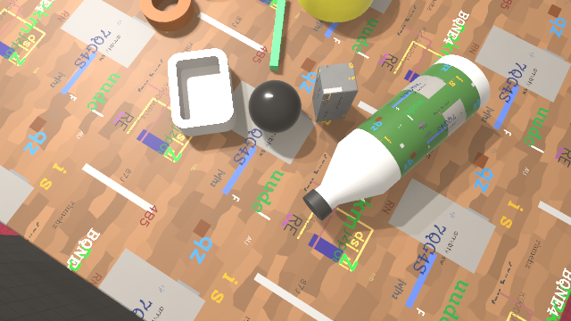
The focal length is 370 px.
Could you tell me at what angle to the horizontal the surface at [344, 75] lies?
0°
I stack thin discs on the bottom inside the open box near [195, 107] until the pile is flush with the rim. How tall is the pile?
21 mm
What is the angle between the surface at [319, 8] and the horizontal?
90°
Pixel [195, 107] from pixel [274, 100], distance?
101 mm
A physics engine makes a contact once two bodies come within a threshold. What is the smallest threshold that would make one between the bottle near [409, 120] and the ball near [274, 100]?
49 mm
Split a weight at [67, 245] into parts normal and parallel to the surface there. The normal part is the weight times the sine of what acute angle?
90°
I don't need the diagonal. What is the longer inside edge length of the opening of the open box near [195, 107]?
70 mm
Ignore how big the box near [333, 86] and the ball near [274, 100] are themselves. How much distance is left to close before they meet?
16 mm
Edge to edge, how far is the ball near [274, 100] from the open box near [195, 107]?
16 mm
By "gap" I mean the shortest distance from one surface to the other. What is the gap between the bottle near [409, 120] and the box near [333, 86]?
21 mm
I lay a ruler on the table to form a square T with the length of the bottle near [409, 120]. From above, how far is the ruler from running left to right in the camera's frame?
47°
